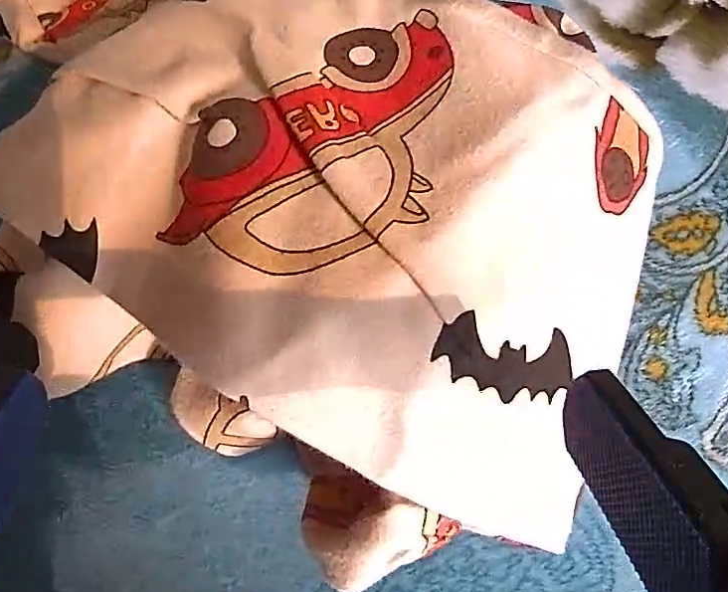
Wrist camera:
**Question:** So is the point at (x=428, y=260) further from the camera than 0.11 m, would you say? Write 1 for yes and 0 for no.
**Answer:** 1

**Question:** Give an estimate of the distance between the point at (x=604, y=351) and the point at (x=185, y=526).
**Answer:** ~0.139 m

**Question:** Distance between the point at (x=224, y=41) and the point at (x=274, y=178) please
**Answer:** ~0.048 m

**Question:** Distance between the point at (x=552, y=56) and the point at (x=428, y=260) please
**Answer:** ~0.070 m

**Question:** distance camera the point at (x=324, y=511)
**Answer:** ~0.159 m

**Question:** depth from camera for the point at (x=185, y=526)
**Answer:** ~0.186 m

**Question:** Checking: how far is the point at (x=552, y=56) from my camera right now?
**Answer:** ~0.155 m

